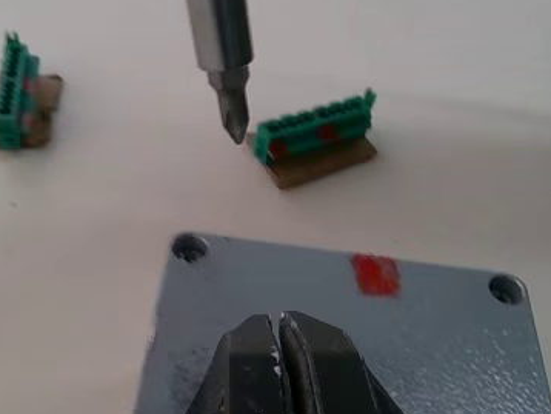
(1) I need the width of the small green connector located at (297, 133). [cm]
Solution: approx. 1 cm
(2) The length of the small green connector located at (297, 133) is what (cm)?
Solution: approx. 4 cm
